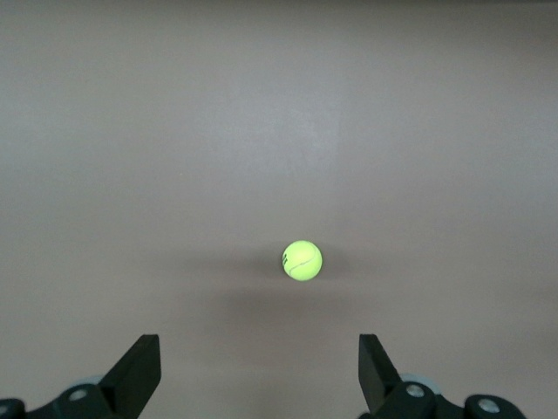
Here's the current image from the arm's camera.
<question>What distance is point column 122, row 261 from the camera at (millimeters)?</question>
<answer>I'd estimate 570 mm.</answer>
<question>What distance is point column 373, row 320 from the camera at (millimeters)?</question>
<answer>I'd estimate 585 mm.</answer>
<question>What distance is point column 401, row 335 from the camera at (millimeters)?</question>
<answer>I'd estimate 587 mm.</answer>
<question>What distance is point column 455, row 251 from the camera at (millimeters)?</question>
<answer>I'd estimate 570 mm.</answer>
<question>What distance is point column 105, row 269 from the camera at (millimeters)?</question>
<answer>I'd estimate 572 mm.</answer>
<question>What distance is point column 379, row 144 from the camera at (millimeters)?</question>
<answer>I'd estimate 549 mm.</answer>
